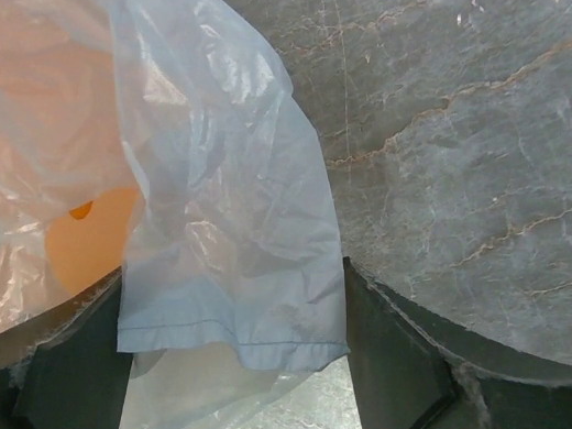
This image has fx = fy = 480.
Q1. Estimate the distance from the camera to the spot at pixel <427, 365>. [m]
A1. 0.08 meters

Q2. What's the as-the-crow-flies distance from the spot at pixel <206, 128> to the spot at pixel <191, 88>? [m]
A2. 0.01 meters

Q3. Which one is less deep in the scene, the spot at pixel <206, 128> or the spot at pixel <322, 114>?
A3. The spot at pixel <206, 128>

